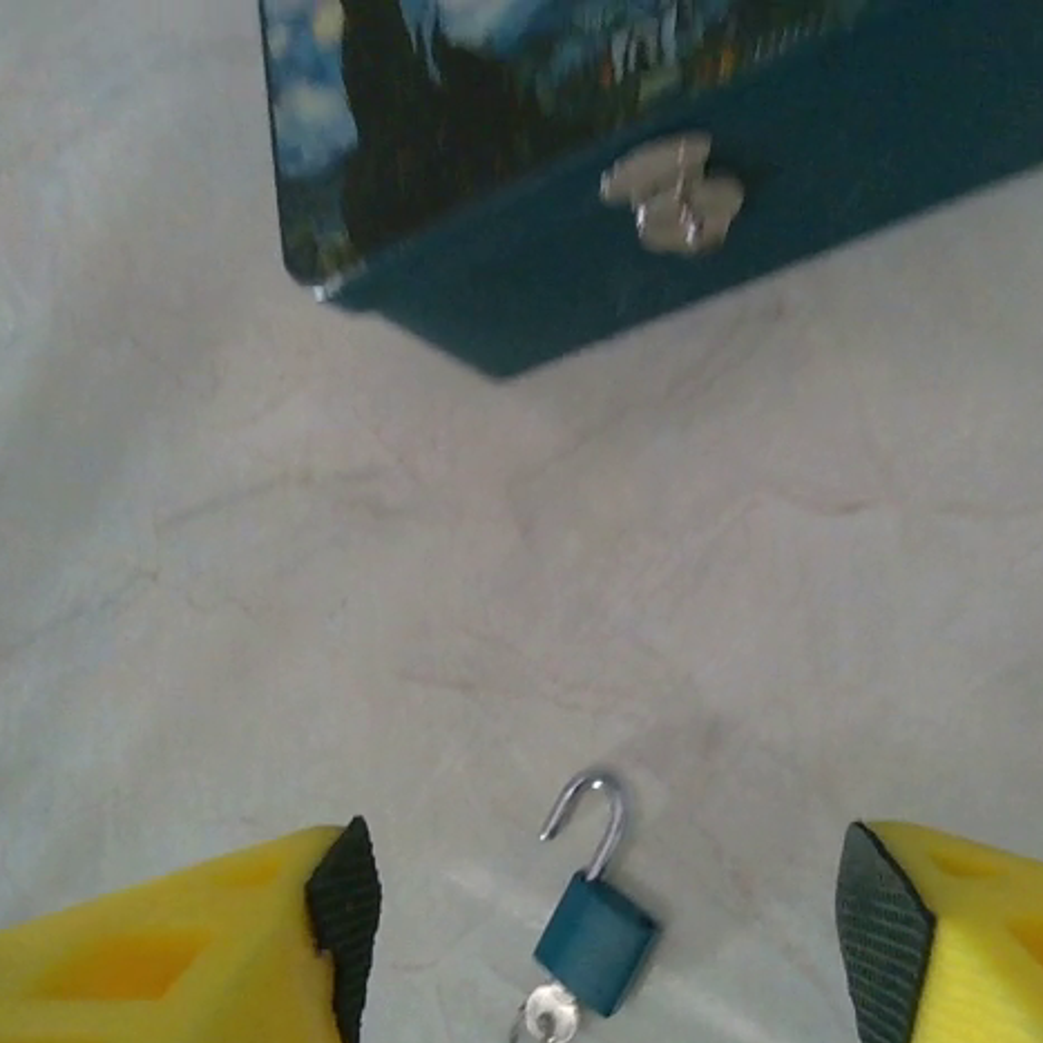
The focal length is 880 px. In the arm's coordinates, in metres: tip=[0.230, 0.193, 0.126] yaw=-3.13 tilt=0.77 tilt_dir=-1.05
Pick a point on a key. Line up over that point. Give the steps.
Key: at (550, 1026)
Going straight down, the gripper lands at: (831, 784)
Error right in the picture ≈ -0.075 m
Error up in the picture ≈ -0.061 m
Picture right, in the arm's axes = (cos(yaw), sin(yaw)) = (cos(-3.13), sin(-3.13)) = (-1.000, -0.012)
Picture up, in the arm's axes = (-sin(yaw), cos(yaw)) = (0.012, -1.000)
Move = error right * picture right + error up * picture up = -0.075 * (-1.000, -0.012) + (-0.061) * (0.012, -1.000) = (0.074, 0.062) m
Goal = tip + move = (0.230, 0.193) + (0.074, 0.062) = (0.304, 0.255) m
Length of the move = sqrt(0.074^2 + 0.062^2) = 0.097 m
Lined up before moving (within 0.02 m)? 0.097 >= 0.02, so no
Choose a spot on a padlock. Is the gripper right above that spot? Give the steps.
Padlock: at (601, 941)
Going straight down, the gripper lands at: (831, 784)
Error right in the picture ≈ -0.054 m
Error up in the picture ≈ -0.037 m
Picture right, in the arm's axes = (cos(yaw), sin(yaw)) = (cos(-3.13), sin(-3.13)) = (-1.000, -0.012)
Picture up, in the arm's axes = (-sin(yaw), cos(yaw)) = (0.012, -1.000)
Move = error right * picture right + error up * picture up = -0.054 * (-1.000, -0.012) + (-0.037) * (0.012, -1.000) = (0.054, 0.038) m
Goal = tip + move = (0.230, 0.193) + (0.054, 0.038) = (0.284, 0.231) m
Length of the move = sqrt(0.054^2 + 0.038^2) = 0.066 m
Lined up (within 0.02 m)? 0.066 >= 0.02, so no
